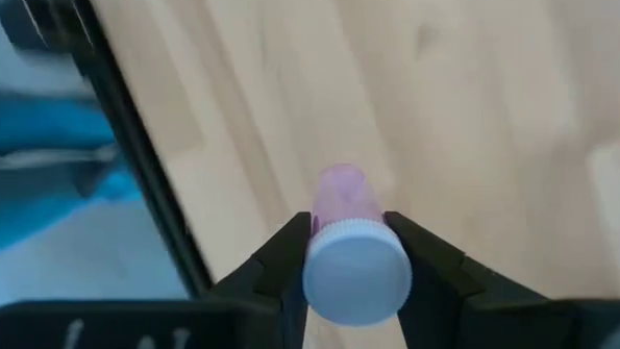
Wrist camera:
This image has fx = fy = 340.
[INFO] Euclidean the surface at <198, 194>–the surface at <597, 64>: 33 centimeters
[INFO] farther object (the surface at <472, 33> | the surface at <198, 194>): the surface at <198, 194>
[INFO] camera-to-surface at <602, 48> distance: 23 centimeters
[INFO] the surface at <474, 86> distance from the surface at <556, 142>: 7 centimeters
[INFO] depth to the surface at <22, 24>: 23 centimeters
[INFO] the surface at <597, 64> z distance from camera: 23 centimeters
